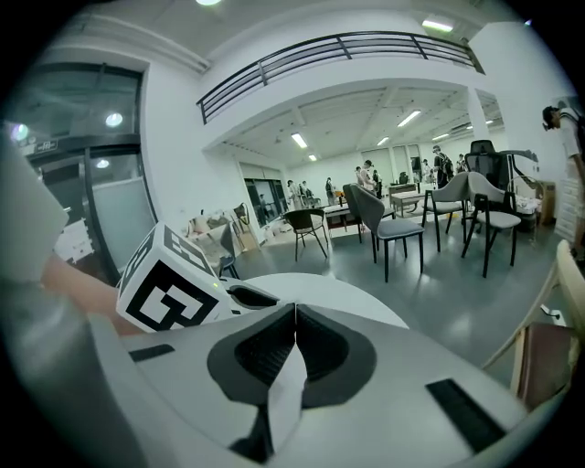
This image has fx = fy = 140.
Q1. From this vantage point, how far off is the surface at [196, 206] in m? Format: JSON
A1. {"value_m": 2.23}

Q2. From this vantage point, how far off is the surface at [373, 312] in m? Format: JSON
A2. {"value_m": 0.19}

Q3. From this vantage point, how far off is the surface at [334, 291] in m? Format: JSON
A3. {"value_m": 0.26}

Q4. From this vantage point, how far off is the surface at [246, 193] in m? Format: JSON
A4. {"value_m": 3.78}

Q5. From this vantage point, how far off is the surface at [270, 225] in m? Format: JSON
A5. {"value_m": 4.81}

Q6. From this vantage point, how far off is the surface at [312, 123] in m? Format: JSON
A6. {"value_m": 3.06}

